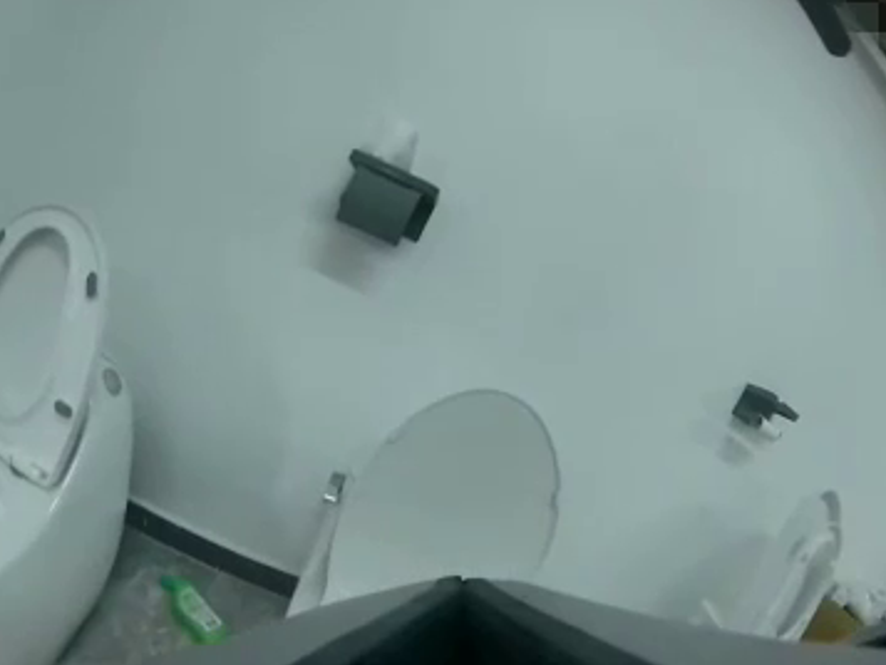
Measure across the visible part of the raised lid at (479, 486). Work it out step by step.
Real span ≈ 35.3 cm
Opposite edges: (345, 501), (557, 478)
Apparent span = √((557 − 345)² + (501 − 478)²) = 213 px
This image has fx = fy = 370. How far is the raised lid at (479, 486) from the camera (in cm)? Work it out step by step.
Depth = focal length × real span / apparent span = 370 × 35.3 / 213 = 61.3 cm
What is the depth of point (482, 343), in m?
0.84
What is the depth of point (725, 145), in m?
0.77
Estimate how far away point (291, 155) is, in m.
0.71
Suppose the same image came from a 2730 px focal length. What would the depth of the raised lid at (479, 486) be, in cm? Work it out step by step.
Depth = focal length × real span / apparent span = 2730 × 35.3 / 213 = 452.4 cm
